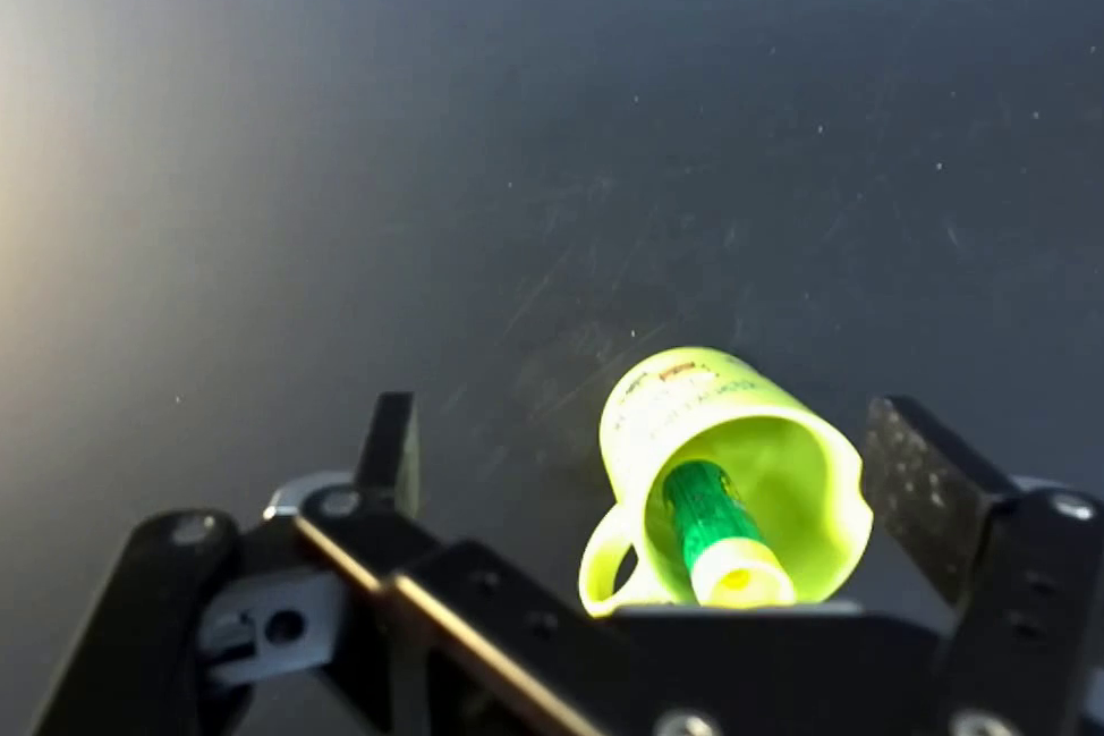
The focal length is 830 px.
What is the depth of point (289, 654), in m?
0.115
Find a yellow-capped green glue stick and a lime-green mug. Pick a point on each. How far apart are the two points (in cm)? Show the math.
Yellow-capped green glue stick: pixel (739, 578), depth ~ 28.2 cm
Lime-green mug: pixel (694, 405), depth ~ 30.7 cm
Difference across the image ~ 5.7 cm
Depth difference = 30.7 - 28.2 = 2.5 cm
Straight-line distance = sqrt(difference across the image**2 + depth difference**2) = sqrt(5.7**2 + 2.5**2) = 6.2 cm
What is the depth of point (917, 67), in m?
0.358
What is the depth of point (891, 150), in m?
0.366
